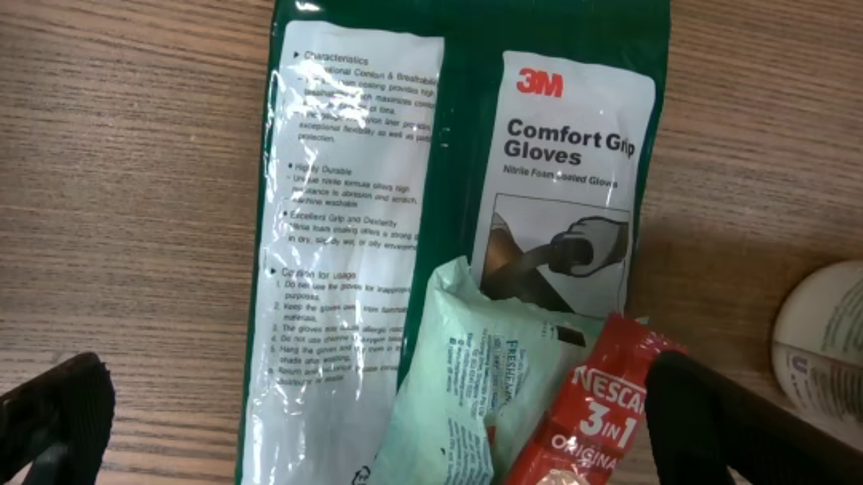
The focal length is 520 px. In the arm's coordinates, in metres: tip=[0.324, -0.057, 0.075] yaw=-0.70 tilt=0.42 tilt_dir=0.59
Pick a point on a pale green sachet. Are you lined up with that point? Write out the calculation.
Pale green sachet: pixel (500, 348)
Going straight down, the gripper lands at: (352, 291)
Offset right in the image ~ 0.039 m
Offset up in the image ~ -0.009 m
Image right, in the arm's axes = (cos(yaw), sin(yaw)) = (cos(-0.70), sin(-0.70)) = (0.765, -0.644)
Image up, in the arm's axes = (-sin(yaw), cos(yaw)) = (0.644, 0.765)
Move = offset right * image right + offset up * image up = 0.039 * (0.765, -0.644) + (-0.009) * (0.644, 0.765) = (0.024, -0.032) m
New position = tip + move = (0.324, -0.057) + (0.024, -0.032) = (0.348, -0.089) m
Length of the move = sqrt(0.024**2 + (-0.032)**2) = 0.040 m
Lined up (within 0.02 m)? 0.040 >= 0.02, so no
